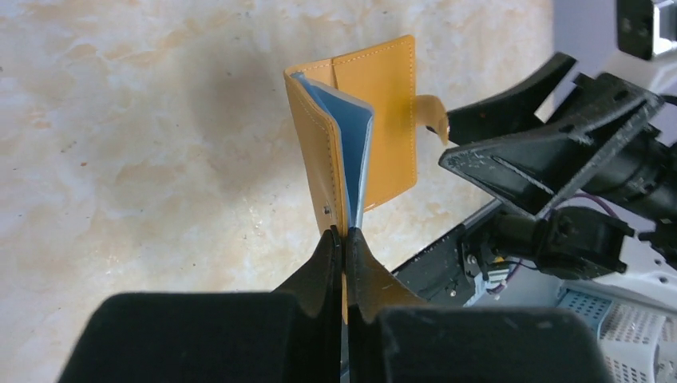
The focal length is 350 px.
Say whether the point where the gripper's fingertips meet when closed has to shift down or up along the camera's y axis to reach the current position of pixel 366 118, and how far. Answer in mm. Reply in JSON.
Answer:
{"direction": "up", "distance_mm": 47}

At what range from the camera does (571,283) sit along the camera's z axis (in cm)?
75.9

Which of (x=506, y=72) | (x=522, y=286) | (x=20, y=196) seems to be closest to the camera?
(x=20, y=196)

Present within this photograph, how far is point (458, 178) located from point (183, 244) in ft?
1.112

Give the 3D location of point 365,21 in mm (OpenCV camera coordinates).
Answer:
(19, -157, 316)

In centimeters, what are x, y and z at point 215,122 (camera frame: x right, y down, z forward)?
(-9.0, -4.8, 24.0)

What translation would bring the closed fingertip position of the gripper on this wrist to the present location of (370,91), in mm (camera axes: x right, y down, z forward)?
(15, -76, 45)

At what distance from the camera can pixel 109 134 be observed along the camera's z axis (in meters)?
0.201

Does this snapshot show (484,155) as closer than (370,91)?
No

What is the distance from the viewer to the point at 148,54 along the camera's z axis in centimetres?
20.9

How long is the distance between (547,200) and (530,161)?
31 millimetres

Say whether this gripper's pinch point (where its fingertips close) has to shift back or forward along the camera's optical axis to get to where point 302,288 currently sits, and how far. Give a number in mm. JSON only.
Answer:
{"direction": "back", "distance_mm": 67}

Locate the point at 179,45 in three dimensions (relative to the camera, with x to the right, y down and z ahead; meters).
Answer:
(-0.106, -0.093, 0.219)

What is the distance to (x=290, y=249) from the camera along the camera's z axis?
29.3cm

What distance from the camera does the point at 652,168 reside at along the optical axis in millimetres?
250

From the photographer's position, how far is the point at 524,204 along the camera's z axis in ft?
0.820

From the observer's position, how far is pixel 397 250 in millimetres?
384

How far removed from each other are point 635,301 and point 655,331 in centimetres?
6.4

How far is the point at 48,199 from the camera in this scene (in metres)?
0.186

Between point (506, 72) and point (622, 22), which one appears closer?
point (622, 22)

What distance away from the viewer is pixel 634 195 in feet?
0.855

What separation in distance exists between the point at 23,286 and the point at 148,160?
0.092 m

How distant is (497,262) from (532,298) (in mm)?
215

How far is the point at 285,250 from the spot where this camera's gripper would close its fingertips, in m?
0.152

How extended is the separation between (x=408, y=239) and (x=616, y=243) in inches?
9.53

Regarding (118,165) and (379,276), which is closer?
(379,276)

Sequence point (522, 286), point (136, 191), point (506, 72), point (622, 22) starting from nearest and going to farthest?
point (136, 191), point (622, 22), point (506, 72), point (522, 286)
